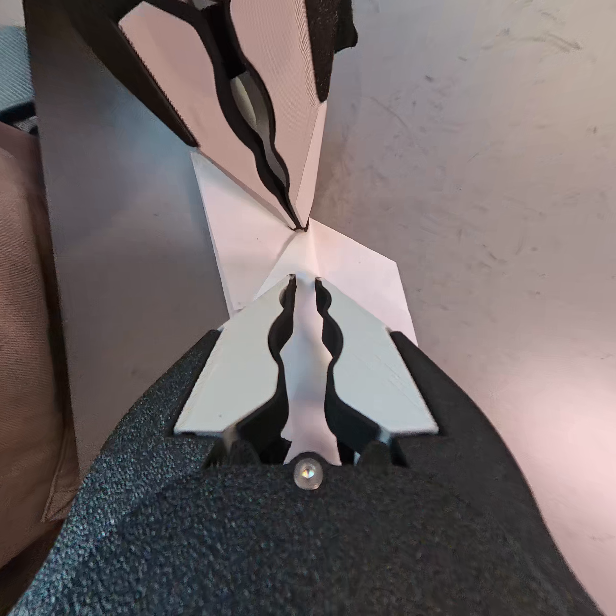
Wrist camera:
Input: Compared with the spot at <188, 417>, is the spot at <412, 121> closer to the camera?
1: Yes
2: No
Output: 2: No
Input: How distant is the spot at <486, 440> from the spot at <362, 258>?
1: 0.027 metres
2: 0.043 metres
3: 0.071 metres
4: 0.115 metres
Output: 4: 0.115 metres
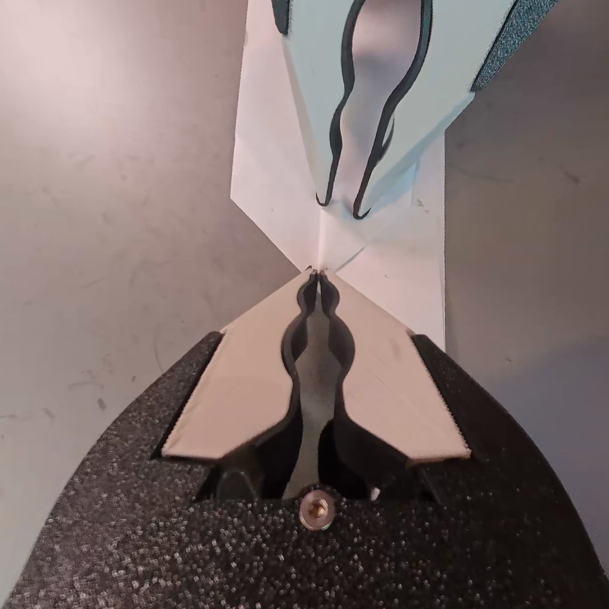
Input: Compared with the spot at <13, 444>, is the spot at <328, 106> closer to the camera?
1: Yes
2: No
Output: 1: Yes
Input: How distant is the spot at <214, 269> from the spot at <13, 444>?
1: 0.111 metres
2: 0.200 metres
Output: 1: 0.111 metres
